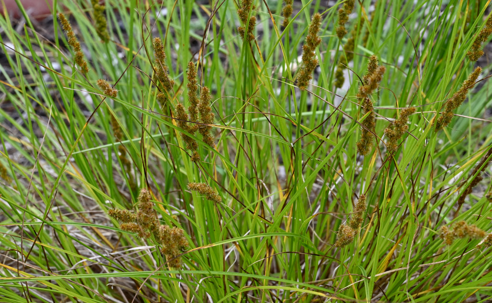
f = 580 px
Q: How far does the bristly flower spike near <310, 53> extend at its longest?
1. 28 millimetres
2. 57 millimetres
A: 2
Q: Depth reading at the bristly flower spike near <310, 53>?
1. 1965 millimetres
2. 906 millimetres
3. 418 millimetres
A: 3
